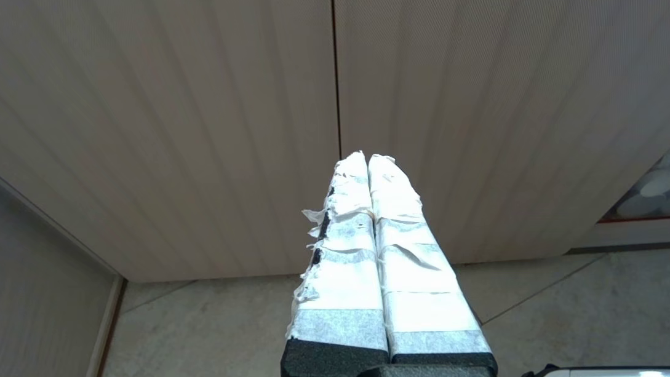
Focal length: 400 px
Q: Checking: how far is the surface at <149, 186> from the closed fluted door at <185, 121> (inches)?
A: 5.5in
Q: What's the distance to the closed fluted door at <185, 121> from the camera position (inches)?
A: 16.6in
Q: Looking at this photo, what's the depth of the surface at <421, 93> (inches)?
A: 16.0in
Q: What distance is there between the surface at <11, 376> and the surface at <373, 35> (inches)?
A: 26.3in
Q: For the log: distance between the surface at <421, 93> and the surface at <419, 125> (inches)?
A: 1.9in
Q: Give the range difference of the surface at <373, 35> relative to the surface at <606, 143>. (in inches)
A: -5.8in
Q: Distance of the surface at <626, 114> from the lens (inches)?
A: 17.8in
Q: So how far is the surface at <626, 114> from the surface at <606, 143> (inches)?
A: 2.1in
